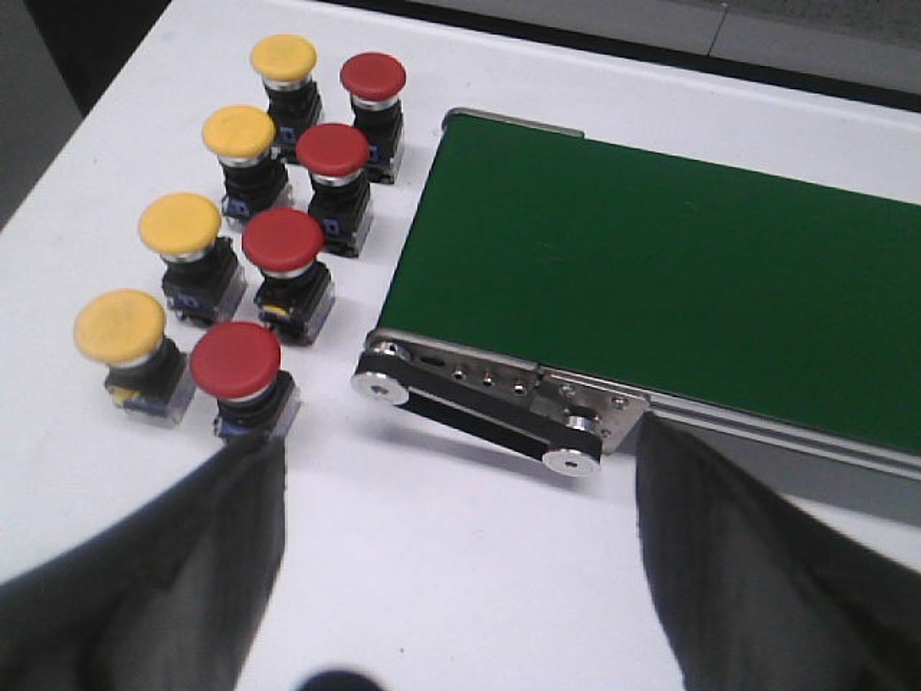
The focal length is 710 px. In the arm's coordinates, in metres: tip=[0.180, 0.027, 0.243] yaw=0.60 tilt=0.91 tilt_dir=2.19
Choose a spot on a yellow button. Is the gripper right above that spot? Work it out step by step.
Yellow button: pixel (120, 327)
Spot straight below the gripper: (449, 667)
Offset right in the image ~ -0.149 m
Offset up in the image ~ 0.125 m
Image right, in the arm's axes = (cos(yaw), sin(yaw)) = (cos(0.60), sin(0.60)) = (0.825, 0.565)
Image up, in the arm's axes = (-sin(yaw), cos(yaw)) = (-0.565, 0.825)
Move = offset right * image right + offset up * image up = -0.149 * (0.825, 0.565) + 0.125 * (-0.565, 0.825) = (-0.194, 0.019) m
Target = tip + move = (0.180, 0.027) + (-0.194, 0.019) = (-0.014, 0.046) m
Length of the move = sqrt((-0.194)**2 + 0.019**2) = 0.195 m
Lined up (within 0.02 m)? 0.195 >= 0.02, so no
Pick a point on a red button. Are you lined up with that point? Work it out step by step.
Red button: pixel (238, 356)
Spot straight below the gripper: (449, 667)
Offset right in the image ~ -0.096 m
Offset up in the image ~ 0.113 m
Image right, in the arm's axes = (cos(yaw), sin(yaw)) = (cos(0.60), sin(0.60)) = (0.825, 0.565)
Image up, in the arm's axes = (-sin(yaw), cos(yaw)) = (-0.565, 0.825)
Move = offset right * image right + offset up * image up = -0.096 * (0.825, 0.565) + 0.113 * (-0.565, 0.825) = (-0.143, 0.039) m
Target = tip + move = (0.180, 0.027) + (-0.143, 0.039) = (0.037, 0.066) m
Length of the move = sqrt((-0.143)**2 + 0.039**2) = 0.148 m
Lined up (within 0.02 m)? 0.148 >= 0.02, so no
